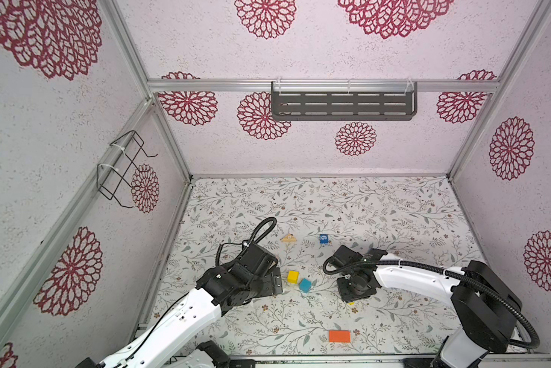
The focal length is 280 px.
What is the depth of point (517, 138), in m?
0.911
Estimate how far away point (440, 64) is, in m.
0.917
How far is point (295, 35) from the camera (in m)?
0.846
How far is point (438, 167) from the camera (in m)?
1.257
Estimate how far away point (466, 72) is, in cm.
93.6
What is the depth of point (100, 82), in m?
0.760
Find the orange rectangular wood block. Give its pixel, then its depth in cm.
(334, 336), 82.0 cm
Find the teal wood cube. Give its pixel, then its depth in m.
(305, 285), 0.924 m
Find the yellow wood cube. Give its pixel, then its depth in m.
(293, 276), 0.913 m
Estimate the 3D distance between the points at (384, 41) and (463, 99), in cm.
38.3
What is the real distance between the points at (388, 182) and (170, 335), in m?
1.002
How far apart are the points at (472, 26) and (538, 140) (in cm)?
39.1
